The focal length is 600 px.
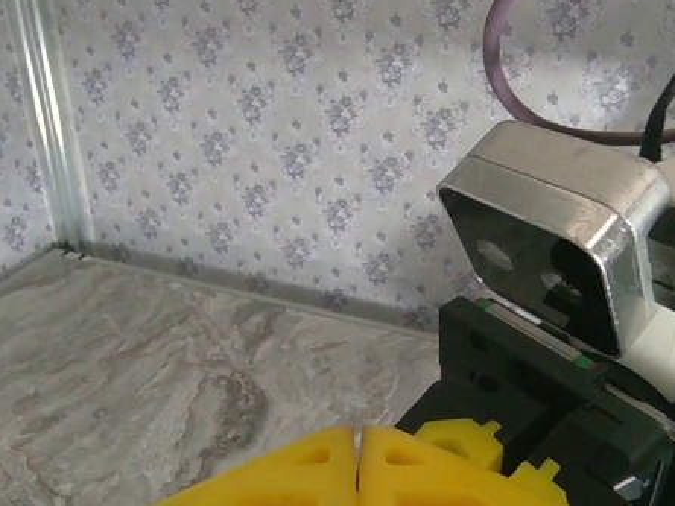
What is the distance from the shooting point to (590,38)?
1.888 feet

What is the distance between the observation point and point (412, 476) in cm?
7.4

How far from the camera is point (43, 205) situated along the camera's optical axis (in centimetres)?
87.0

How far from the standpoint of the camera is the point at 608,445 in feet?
0.42

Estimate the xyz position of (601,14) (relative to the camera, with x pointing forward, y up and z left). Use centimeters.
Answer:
(56.2, 23.0, -25.4)

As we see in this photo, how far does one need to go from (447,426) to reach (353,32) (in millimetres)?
582

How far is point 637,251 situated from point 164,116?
75.3cm

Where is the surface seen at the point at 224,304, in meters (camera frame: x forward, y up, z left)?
(0.747, -0.064, 0.141)

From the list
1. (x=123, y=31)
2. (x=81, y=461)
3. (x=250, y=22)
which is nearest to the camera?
(x=81, y=461)

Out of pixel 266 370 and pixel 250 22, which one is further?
pixel 250 22

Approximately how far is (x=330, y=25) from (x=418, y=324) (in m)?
0.39

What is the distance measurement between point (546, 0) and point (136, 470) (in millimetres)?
580

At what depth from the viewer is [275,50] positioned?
69.2cm

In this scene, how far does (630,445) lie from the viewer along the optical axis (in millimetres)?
128

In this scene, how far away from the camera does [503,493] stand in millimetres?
70

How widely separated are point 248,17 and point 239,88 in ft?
0.28

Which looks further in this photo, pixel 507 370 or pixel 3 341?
pixel 3 341

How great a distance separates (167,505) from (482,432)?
0.09 meters

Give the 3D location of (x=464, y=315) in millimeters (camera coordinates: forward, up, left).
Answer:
(170, -18, -36)

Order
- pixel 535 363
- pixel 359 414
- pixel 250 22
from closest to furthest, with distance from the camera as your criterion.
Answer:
pixel 535 363
pixel 359 414
pixel 250 22

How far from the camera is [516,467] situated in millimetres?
140

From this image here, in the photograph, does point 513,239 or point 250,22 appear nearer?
point 513,239

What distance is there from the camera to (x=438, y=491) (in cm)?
7.1
